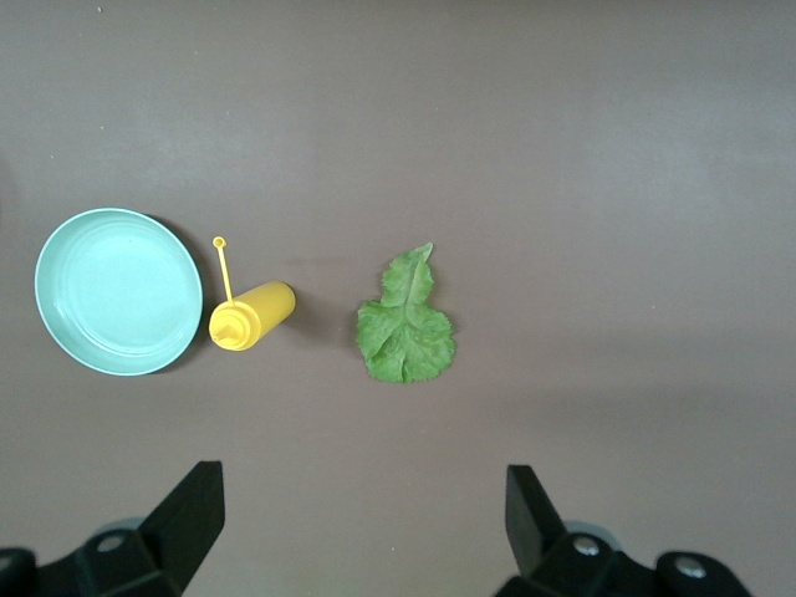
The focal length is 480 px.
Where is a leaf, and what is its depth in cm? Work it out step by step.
Location: (404, 336)
Edge pixels: (388, 268), (415, 379)
Span in pixels = √((415 - 388)² + (379 - 268)²) = 114 px
Actual span ≈ 13.9 cm
Depth = focal length × actual span / span in pixels = 480 × 13.9 / 114 = 58.5 cm
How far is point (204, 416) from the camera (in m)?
0.61
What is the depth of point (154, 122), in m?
0.55
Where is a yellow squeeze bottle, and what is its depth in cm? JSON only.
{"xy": [244, 317], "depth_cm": 43.2}
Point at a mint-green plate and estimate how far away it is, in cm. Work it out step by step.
Location: (117, 279)
Edge pixels: (56, 229), (180, 353)
Span in pixels = √((180 - 56)² + (353 - 229)²) = 175 px
Actual span ≈ 19.9 cm
Depth = focal length × actual span / span in pixels = 480 × 19.9 / 175 = 54.6 cm
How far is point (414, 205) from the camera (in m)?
0.56
